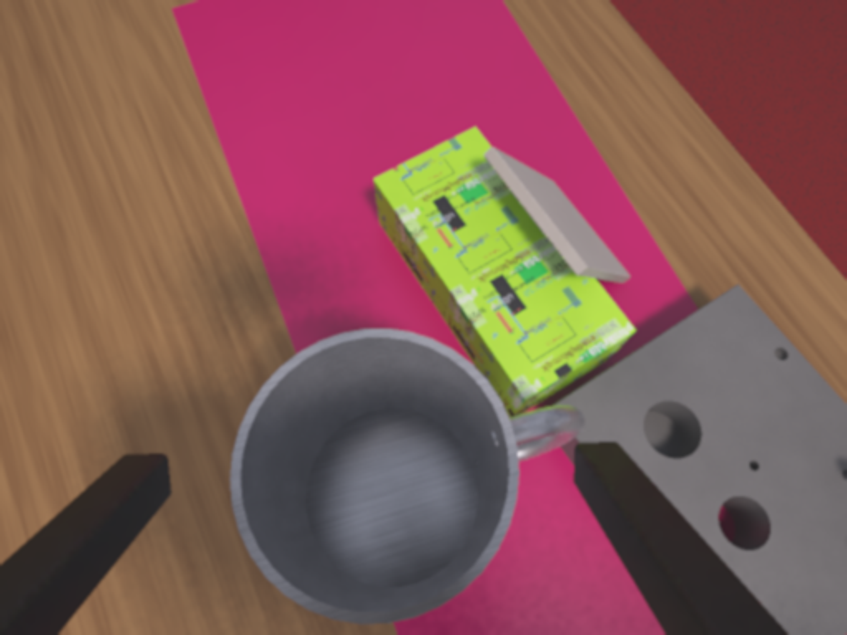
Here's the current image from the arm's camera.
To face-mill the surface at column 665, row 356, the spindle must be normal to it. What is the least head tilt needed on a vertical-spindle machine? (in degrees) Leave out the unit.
0
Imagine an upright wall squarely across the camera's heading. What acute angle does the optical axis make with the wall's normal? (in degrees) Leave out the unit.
69
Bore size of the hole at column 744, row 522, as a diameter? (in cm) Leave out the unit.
2
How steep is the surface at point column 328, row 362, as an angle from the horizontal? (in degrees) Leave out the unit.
90
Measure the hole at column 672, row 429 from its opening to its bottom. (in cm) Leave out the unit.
2
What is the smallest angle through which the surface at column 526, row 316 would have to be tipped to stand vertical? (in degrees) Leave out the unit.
90
